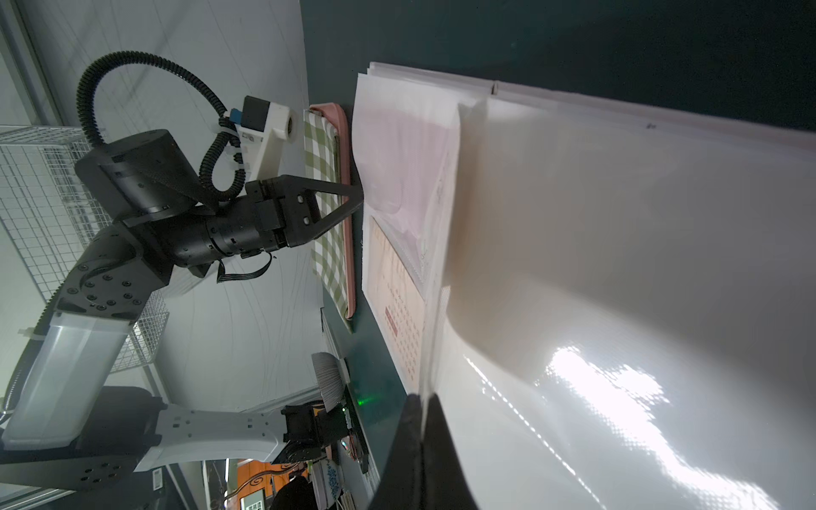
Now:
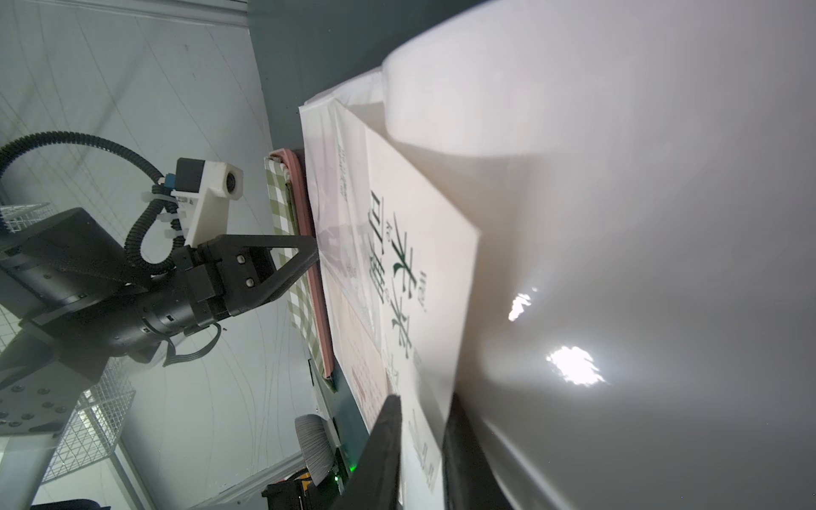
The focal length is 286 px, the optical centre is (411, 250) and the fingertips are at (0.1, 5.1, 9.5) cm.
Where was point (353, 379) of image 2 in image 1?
[385, 318]
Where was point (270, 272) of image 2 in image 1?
[318, 215]
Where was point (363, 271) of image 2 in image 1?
[421, 216]
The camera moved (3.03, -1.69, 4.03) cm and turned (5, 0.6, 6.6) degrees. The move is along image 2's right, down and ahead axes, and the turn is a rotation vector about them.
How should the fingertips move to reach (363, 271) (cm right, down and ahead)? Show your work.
In image 1: (421, 216)
Lens distortion: small
Without the rotation = (421, 216) rotated by (-5, -0.6, -6.6) degrees = (415, 240)
Shift in x = 415 - 363 = 52 px
Pixels from centre = 415 - 411 = 4 px
Depth = (focal length * move right - pixels from centre * move ahead) / shift = (286 * 3.03 - 4 * 4.03) / 52 = (866.58 - 16.12) / 52 = 850.46 / 52 = 16.4 cm
Right of the camera = (x - centre x) * depth / focal length = (363 - 411) * 16.4 / 286 = -2.8 cm
Down from the camera = (y - centre y) * depth / focal length = (271 - 250) * 16.4 / 286 = 1.2 cm
From the fingertips = (right, down, depth) - fingertips = (-2.8, 1.2, 16.4) - (0.1, 5.1, 9.5) = (-2.9, -3.9, 6.9) cm
Between the fingers? no
